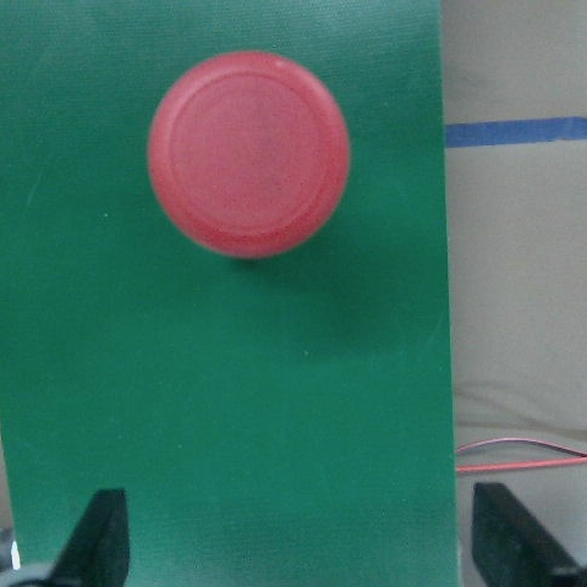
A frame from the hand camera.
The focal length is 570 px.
What's the lateral misalignment of the red button seen at 250,152 relative to the jaws? Report lengths in metres. Digits only. Use signs: + is right.

-0.013

How far vertically does the red button seen at 250,152 sit from the gripper's forward line, in the gripper's own frame? Report lengths in metres. Digits only. Use signs: + is down.

-0.094

